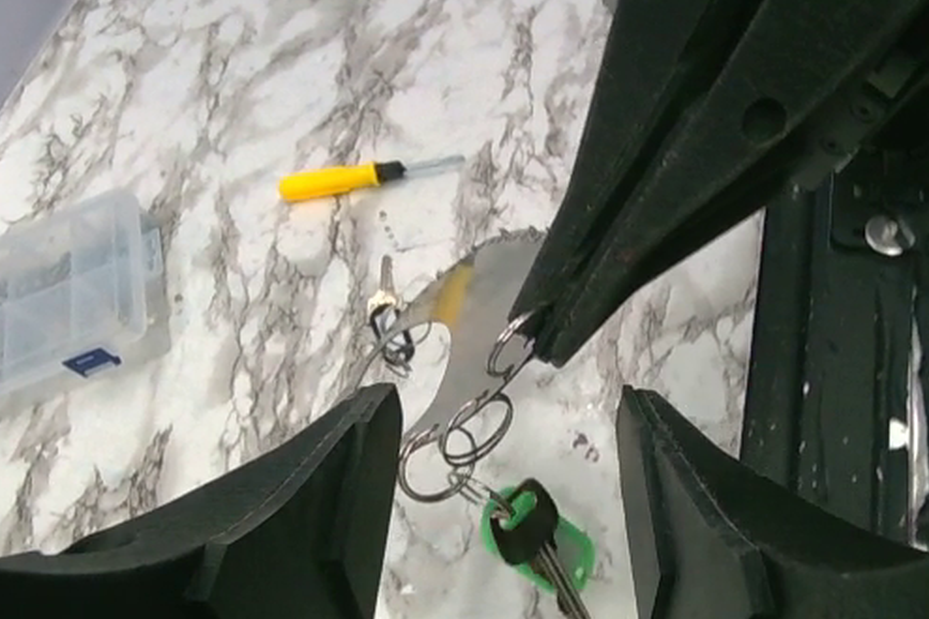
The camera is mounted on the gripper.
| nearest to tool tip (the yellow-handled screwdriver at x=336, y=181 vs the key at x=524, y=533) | The key |
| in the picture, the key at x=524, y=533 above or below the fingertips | Below |
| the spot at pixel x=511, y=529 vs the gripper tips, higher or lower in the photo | Lower |
